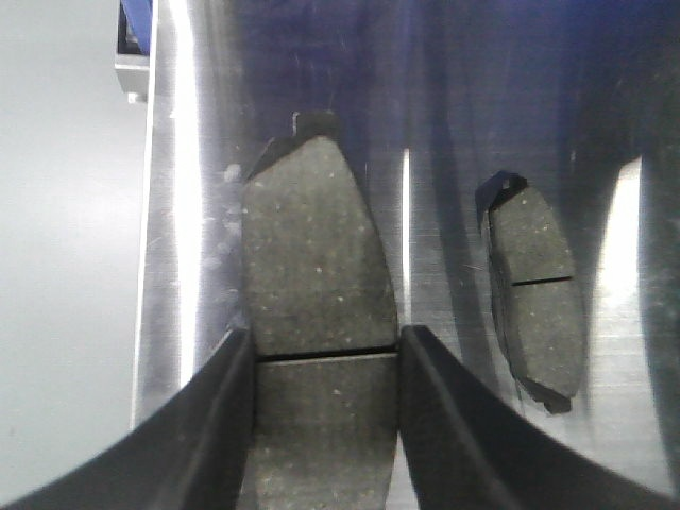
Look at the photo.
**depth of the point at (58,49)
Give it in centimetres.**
114.2 cm

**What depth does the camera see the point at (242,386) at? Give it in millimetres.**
102 mm

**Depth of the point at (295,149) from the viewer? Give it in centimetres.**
12.8 cm

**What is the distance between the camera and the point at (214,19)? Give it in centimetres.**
30.0 cm

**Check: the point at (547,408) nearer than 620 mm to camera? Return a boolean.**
true

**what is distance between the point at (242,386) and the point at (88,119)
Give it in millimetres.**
1160 mm

